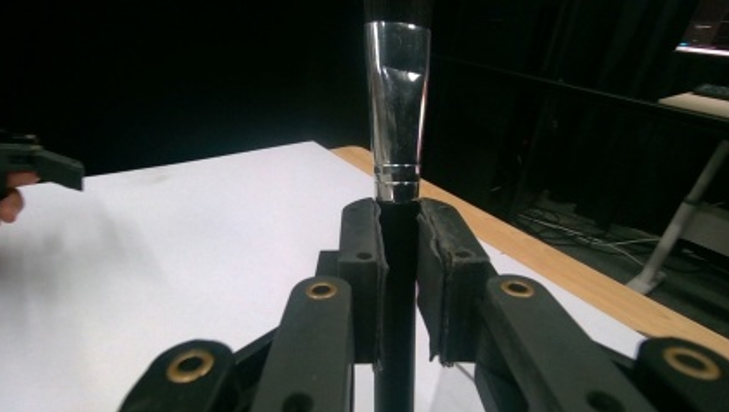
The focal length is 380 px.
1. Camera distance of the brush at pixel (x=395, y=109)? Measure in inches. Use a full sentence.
From where the picture was taken, the brush at pixel (x=395, y=109) is about 3.4 inches away.
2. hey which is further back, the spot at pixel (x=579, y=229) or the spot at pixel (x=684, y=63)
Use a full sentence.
Given the spot at pixel (x=579, y=229) and the spot at pixel (x=684, y=63), the farther one from the lens is the spot at pixel (x=579, y=229).
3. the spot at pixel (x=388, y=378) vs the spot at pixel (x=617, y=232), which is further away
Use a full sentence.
Seen from the camera, of the spot at pixel (x=388, y=378) and the spot at pixel (x=617, y=232) the further one is the spot at pixel (x=617, y=232).
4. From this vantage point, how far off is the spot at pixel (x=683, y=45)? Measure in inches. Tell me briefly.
The spot at pixel (x=683, y=45) sits 48.6 inches from the camera.
